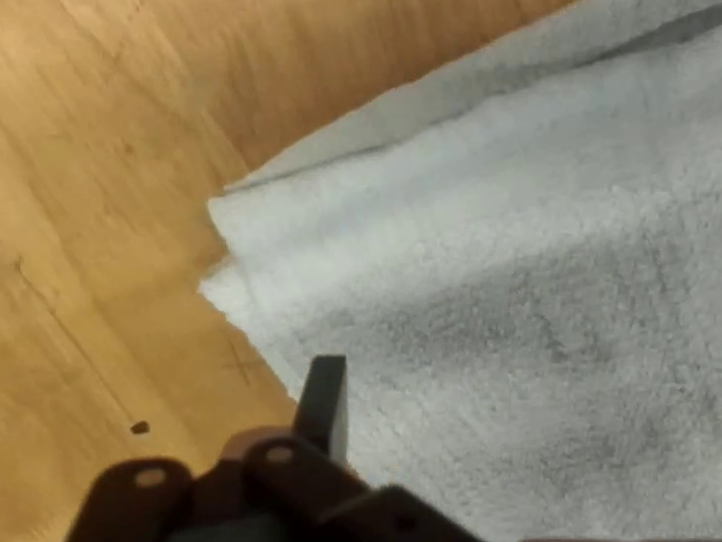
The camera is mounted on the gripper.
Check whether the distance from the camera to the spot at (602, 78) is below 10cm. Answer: no
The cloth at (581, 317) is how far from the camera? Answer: Close to 20.9cm.
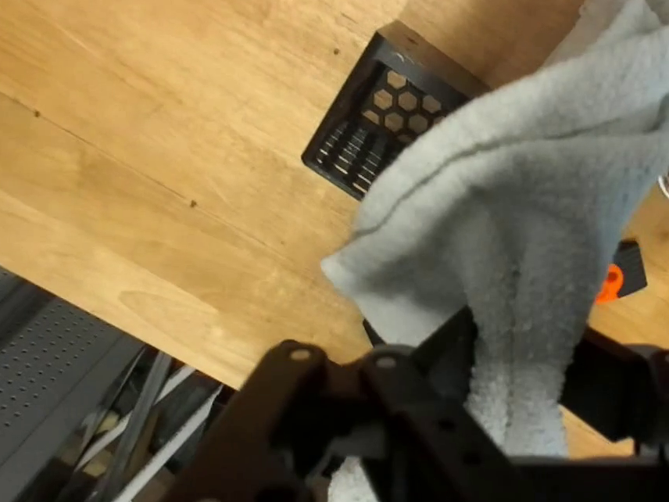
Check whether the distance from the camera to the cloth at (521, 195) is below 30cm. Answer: yes
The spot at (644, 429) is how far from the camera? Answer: Close to 11.8cm.
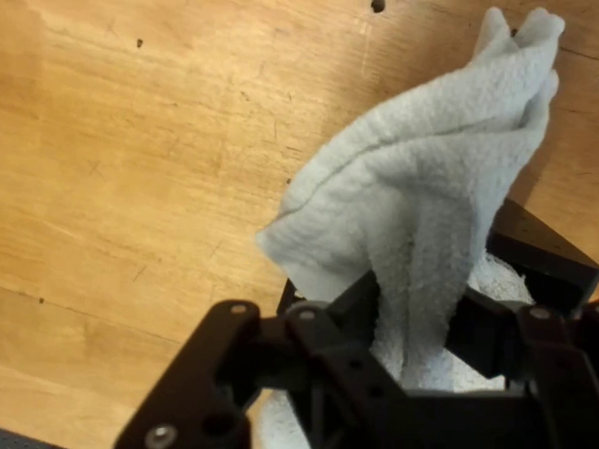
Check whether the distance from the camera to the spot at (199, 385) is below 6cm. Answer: no
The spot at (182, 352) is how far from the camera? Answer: Close to 10.8cm.
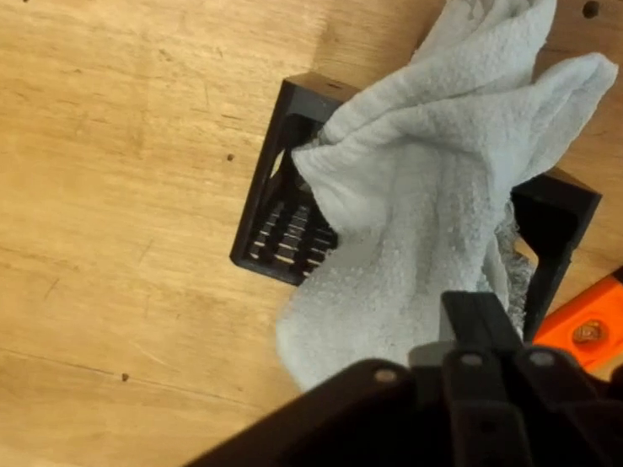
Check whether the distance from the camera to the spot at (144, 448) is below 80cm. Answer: yes
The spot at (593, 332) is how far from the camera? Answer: Close to 38.1cm.
